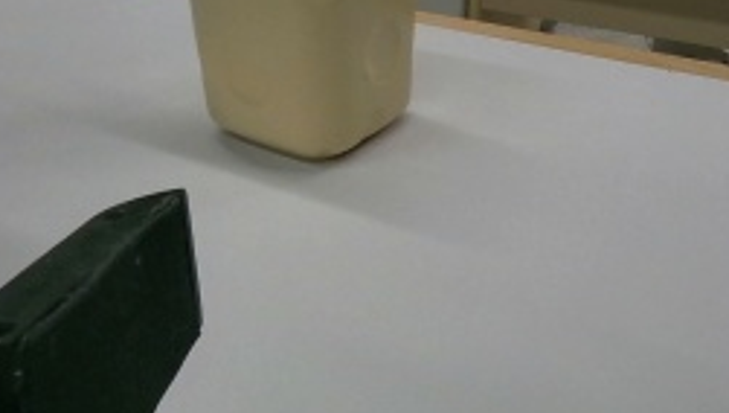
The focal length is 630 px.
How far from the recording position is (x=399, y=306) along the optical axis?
20.8 centimetres

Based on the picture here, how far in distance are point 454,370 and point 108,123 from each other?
9.00 inches

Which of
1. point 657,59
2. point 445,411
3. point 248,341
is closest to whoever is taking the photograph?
point 445,411

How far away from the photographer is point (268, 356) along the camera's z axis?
0.193 metres

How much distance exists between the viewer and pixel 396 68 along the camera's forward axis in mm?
294

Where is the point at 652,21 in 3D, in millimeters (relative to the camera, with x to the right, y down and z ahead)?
(639, -410, 1324)

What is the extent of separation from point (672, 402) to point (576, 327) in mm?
36

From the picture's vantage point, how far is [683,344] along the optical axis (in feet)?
0.620

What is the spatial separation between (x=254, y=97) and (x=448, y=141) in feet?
0.310

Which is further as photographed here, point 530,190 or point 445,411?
point 530,190

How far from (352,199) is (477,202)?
0.052 m

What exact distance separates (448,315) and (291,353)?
50 mm

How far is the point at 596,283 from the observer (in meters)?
0.215

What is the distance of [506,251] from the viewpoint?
0.758 feet

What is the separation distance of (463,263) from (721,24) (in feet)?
4.302

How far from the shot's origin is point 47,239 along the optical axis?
245mm

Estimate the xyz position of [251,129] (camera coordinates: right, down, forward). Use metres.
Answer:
(-0.051, -0.035, 0.293)

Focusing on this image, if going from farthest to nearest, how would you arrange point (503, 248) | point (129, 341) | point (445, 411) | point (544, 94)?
point (544, 94), point (503, 248), point (445, 411), point (129, 341)

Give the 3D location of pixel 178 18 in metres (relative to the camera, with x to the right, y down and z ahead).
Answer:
(-0.138, -0.141, 0.481)

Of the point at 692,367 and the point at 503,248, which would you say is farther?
the point at 503,248

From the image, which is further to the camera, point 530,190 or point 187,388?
point 530,190

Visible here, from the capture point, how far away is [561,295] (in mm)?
210

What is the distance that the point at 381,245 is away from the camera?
9.33 inches
